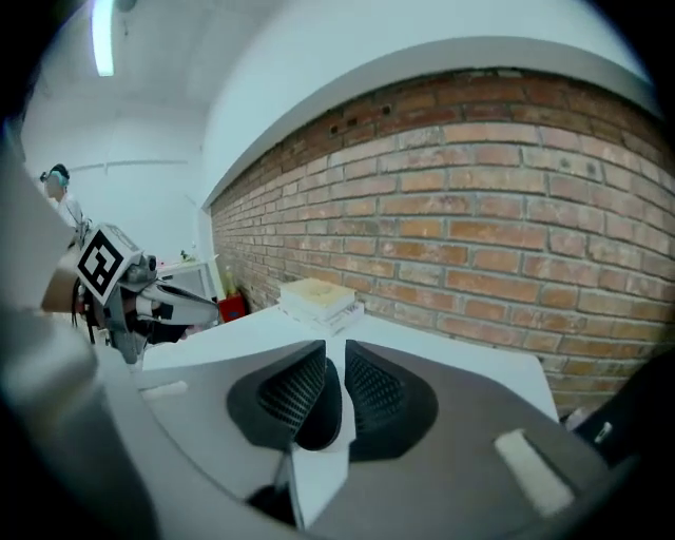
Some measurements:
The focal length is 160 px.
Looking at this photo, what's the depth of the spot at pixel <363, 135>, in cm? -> About 40.8 centimeters.
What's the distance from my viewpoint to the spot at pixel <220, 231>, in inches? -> 62.3 inches.
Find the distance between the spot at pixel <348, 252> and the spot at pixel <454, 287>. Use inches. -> Around 12.7 inches.
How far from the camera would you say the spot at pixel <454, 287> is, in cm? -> Looks like 33.9 centimeters.
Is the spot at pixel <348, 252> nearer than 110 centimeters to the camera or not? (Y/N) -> Y
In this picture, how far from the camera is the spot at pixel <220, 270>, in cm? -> Depth: 107.6 centimeters.
